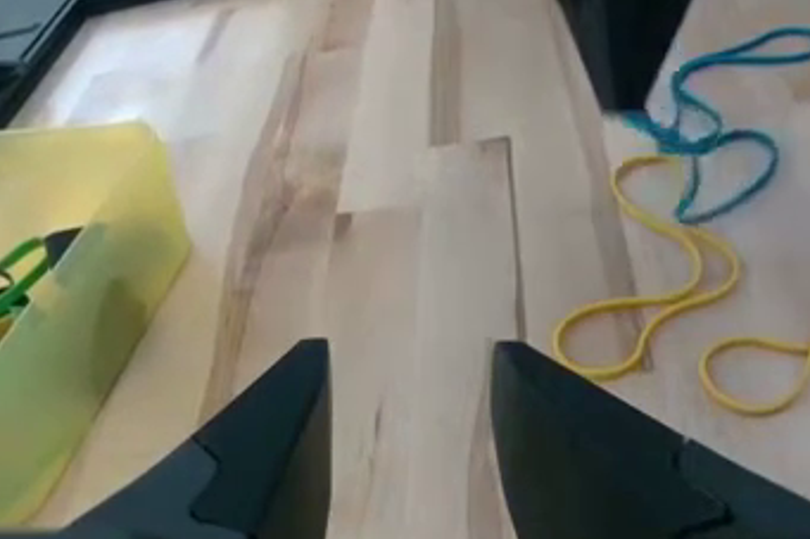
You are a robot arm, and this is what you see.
Along the approach axis, how far is the yellow bin at x=29, y=184 ahead of the jaws in inches?
Answer: 11.7 inches
Where is the yellow bin at x=29, y=184 left-right relative to the gripper fingers, and how far in inches?
Answer: left: 7.0 inches
